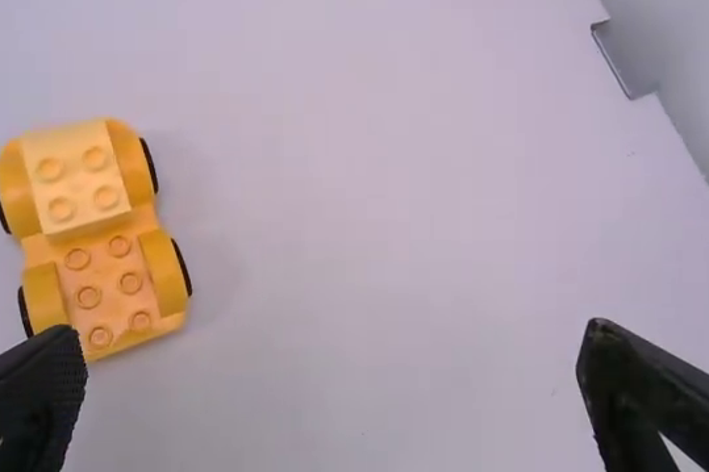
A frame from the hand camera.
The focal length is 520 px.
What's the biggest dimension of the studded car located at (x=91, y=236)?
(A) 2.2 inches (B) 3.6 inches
B
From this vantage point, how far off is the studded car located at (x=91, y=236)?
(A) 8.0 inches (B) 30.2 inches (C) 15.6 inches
A
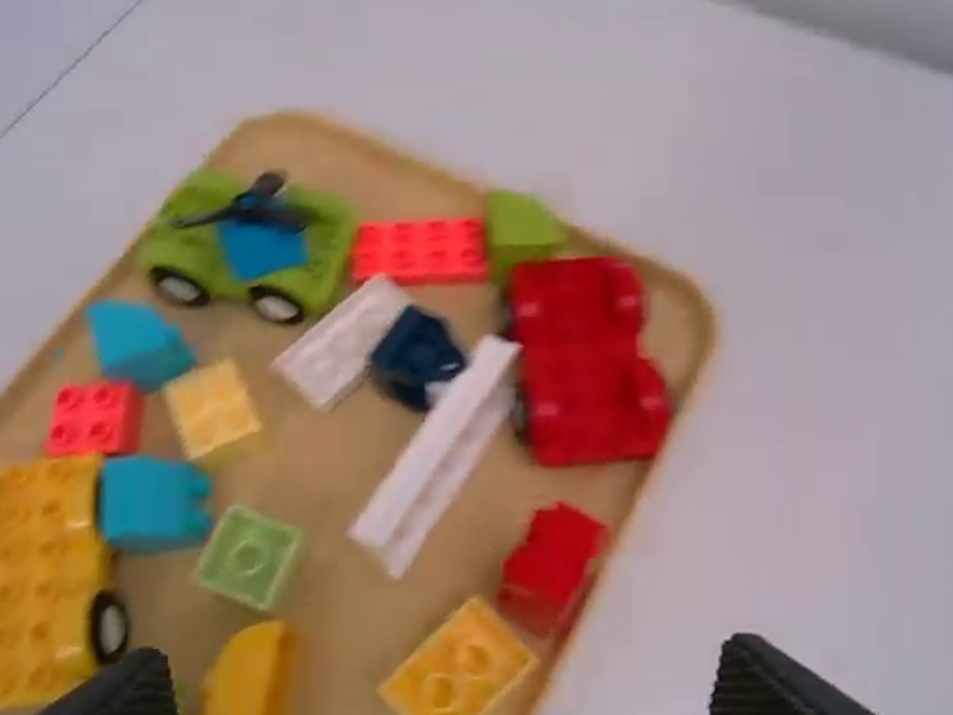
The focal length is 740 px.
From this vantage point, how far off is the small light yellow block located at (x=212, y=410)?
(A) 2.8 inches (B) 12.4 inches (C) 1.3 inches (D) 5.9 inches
B
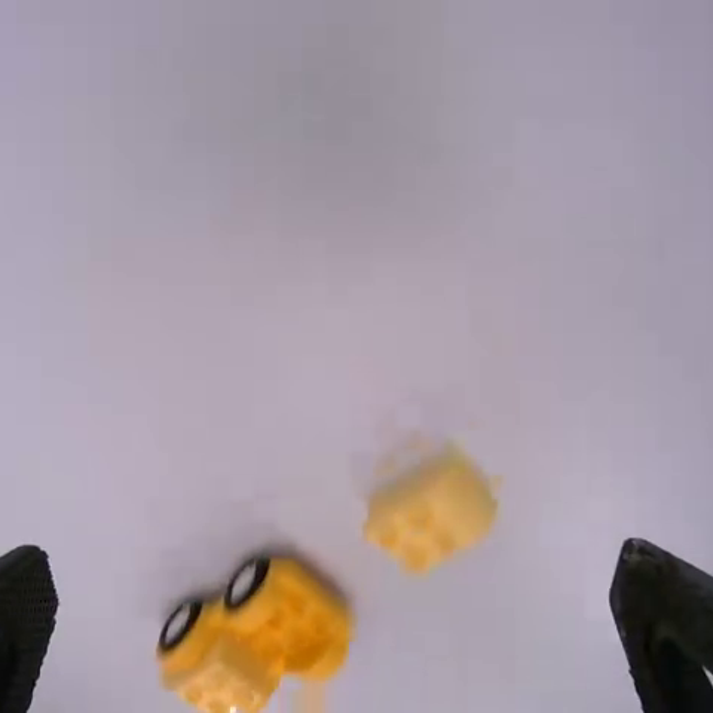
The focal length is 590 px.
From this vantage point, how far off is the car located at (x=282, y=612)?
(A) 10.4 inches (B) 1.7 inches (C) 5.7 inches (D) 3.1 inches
A
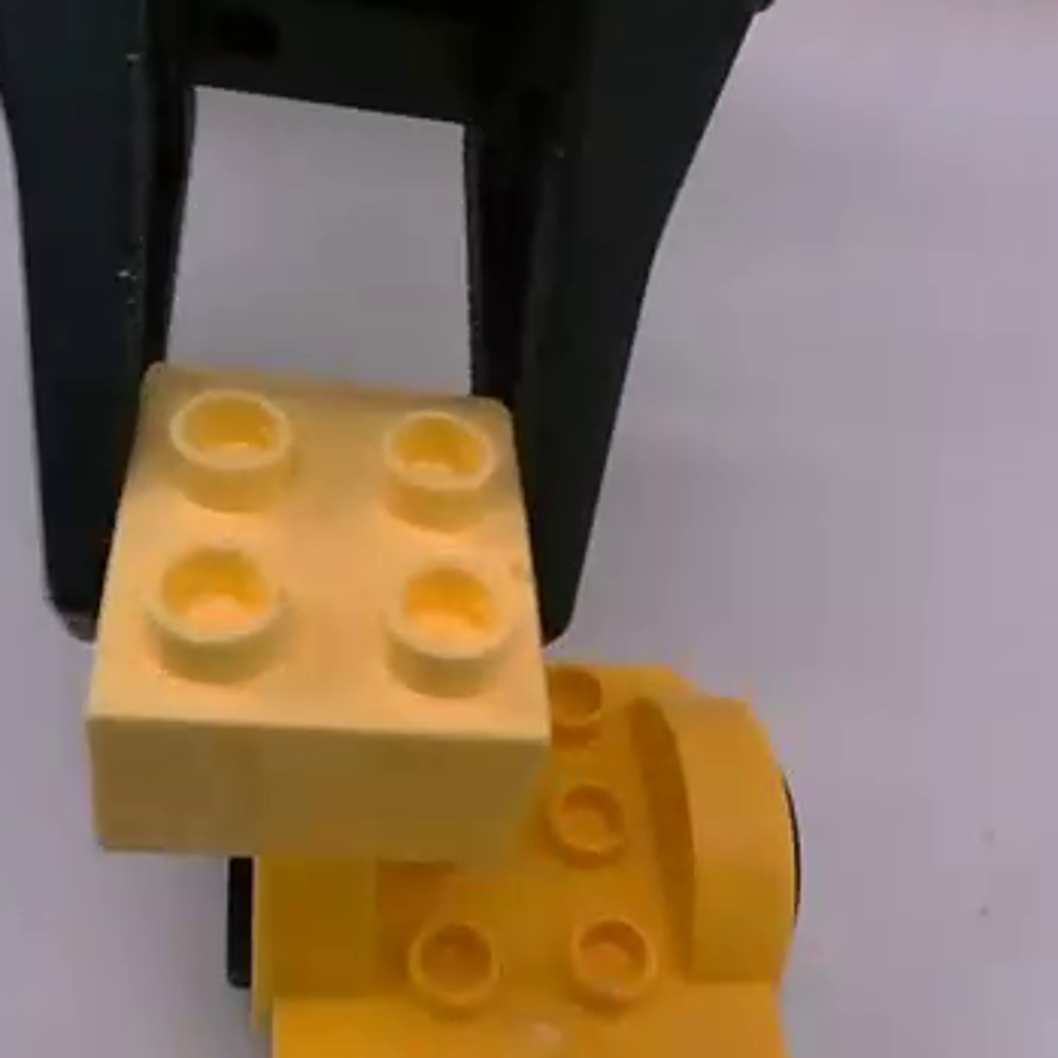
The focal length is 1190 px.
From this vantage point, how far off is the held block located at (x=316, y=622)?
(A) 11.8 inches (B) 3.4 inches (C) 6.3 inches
B
